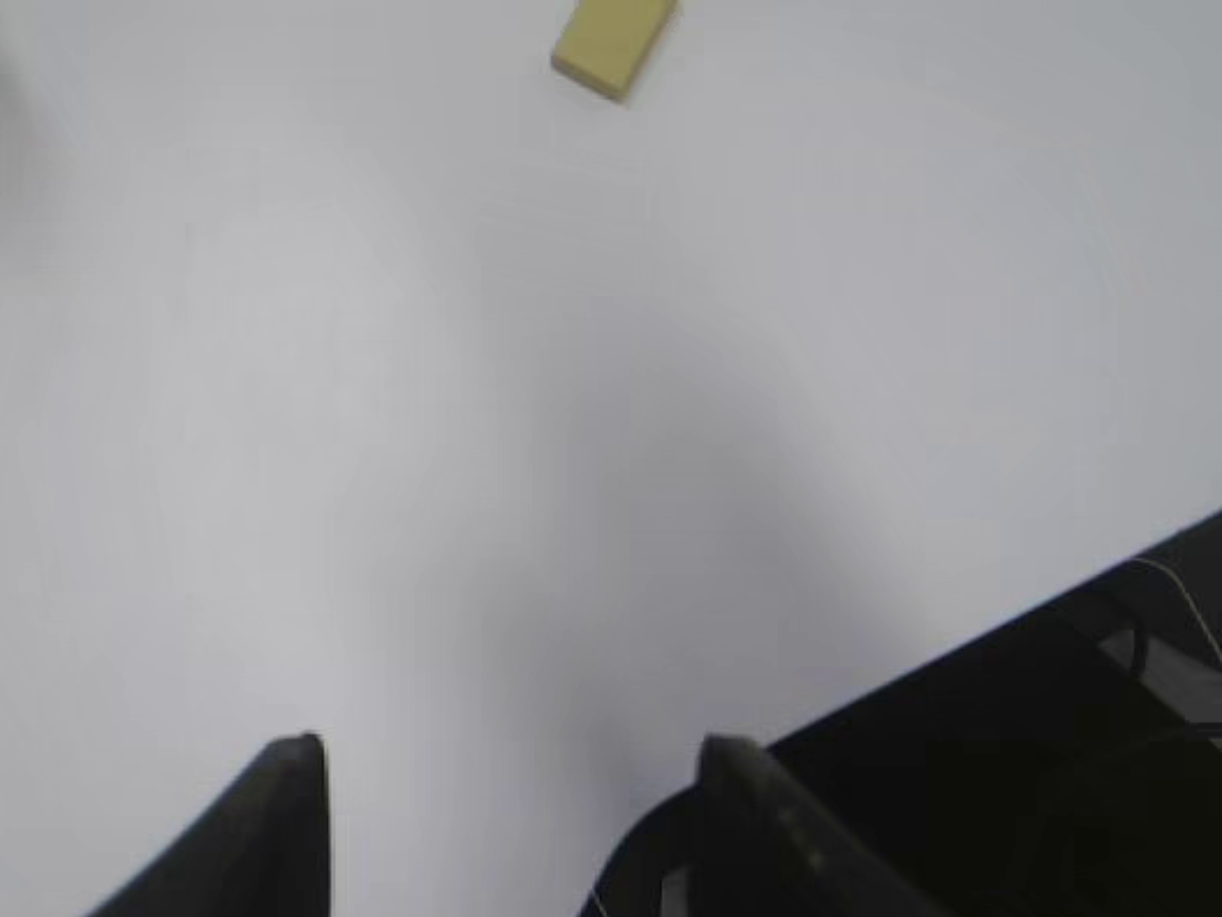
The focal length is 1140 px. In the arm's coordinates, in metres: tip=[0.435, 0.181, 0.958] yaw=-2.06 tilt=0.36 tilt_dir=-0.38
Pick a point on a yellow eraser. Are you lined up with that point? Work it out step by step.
Yellow eraser: at (616, 45)
Going straight down, the gripper lands at: (522, 641)
Error right in the image ≈ 0.023 m
Error up in the image ≈ 0.155 m
Image right, in the arm's axes = (cos(yaw), sin(yaw)) = (cos(-2.06), sin(-2.06)) = (-0.470, -0.883)
Image up, in the arm's axes = (-sin(yaw), cos(yaw)) = (0.883, -0.470)
Move = error right × image right + error up × image up = 0.023 × (-0.470, -0.883) + 0.155 × (0.883, -0.470) = (0.126, -0.093) m
New position = tip + move = (0.435, 0.181) + (0.126, -0.093) = (0.561, 0.088) m
Length of the move = √(0.126² + (-0.093)²) = 0.157 m
Lined up (within 0.02 m)? 0.157 ≥ 0.02, so no
